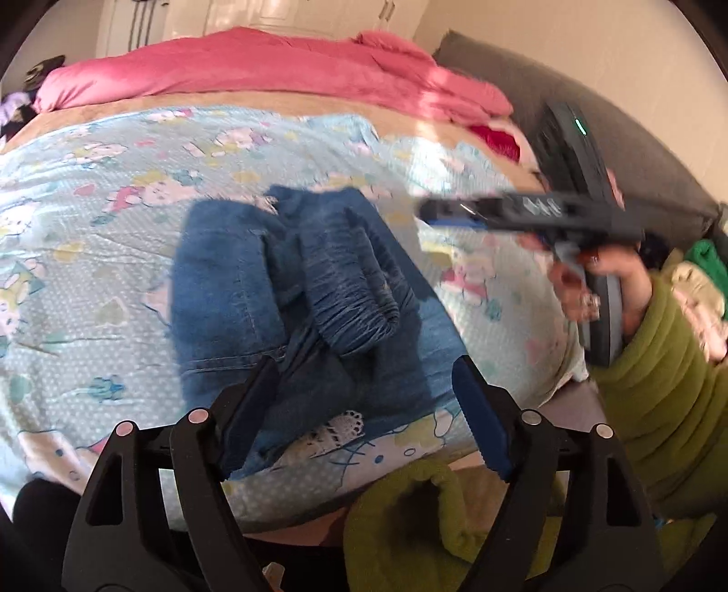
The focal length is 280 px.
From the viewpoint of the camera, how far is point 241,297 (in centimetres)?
13.7

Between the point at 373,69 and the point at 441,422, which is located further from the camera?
the point at 373,69

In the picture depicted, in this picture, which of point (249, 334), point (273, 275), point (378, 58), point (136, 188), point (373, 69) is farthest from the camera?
point (378, 58)

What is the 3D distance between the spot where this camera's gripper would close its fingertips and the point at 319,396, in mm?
27

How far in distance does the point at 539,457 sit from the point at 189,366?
14.8cm

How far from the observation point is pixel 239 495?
0.390 ft

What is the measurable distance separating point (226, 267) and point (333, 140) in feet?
1.199

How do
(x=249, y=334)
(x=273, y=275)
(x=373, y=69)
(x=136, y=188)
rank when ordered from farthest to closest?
(x=373, y=69) > (x=136, y=188) > (x=273, y=275) > (x=249, y=334)

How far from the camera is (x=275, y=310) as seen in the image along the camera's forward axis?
0.441 ft

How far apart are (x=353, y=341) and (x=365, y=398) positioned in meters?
0.047

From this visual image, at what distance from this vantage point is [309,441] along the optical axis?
5.00 inches

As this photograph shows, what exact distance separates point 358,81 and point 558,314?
2.741ft

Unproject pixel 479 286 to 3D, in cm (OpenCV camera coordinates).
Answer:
(12.1, -0.5, 27.7)

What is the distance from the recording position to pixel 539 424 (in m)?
0.064

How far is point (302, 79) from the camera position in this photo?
599 millimetres

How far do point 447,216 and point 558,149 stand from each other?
0.112m

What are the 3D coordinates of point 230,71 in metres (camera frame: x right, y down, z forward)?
(-0.336, -0.554, 0.486)

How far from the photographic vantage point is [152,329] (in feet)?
0.482

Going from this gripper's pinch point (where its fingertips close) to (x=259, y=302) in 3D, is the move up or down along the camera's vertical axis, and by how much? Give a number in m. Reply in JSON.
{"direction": "up", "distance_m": 0.029}

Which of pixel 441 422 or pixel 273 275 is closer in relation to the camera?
pixel 273 275

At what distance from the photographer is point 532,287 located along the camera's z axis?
0.321m

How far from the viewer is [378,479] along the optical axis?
16.6cm

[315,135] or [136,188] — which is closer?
[136,188]

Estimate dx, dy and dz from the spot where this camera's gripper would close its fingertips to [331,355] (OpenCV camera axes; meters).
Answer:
(-0.016, -0.002, 0.009)

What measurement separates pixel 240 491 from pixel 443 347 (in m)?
0.172

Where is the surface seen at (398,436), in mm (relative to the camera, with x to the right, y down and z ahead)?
(24, 99, 174)

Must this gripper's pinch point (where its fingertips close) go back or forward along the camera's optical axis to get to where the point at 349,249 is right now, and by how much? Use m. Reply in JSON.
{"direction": "forward", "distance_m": 0.032}
